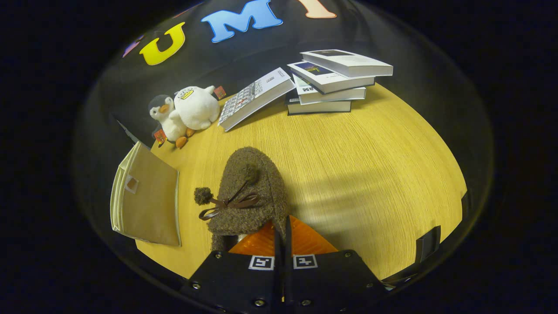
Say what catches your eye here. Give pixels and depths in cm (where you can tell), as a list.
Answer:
- tan storage box (146, 198)
- brown fuzzy shoe (250, 196)
- small pompom (203, 196)
- book (255, 97): 32.2 cm
- dark ribbon bow (229, 204)

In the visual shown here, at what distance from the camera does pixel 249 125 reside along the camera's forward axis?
37.8 cm

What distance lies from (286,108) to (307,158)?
193 mm

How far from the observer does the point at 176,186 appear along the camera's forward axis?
1.057ft

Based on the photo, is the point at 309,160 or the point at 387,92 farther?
the point at 387,92

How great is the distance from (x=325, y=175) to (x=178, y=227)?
1.245 ft

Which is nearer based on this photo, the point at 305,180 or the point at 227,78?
the point at 305,180

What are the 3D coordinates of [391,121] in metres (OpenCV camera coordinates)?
(0.267, -0.117, 0.263)

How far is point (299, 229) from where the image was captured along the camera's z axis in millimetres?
115

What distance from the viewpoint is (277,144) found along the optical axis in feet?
1.038

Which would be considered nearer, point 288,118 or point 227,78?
point 288,118

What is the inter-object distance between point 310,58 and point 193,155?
0.518m

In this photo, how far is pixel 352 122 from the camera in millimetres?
293

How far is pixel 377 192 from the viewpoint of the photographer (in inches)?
7.99

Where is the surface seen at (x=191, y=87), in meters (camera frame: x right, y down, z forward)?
(-0.347, -0.330, 0.387)

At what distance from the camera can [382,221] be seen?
0.174m

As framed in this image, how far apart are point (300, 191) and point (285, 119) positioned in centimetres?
21.4

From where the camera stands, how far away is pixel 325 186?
23.9 centimetres
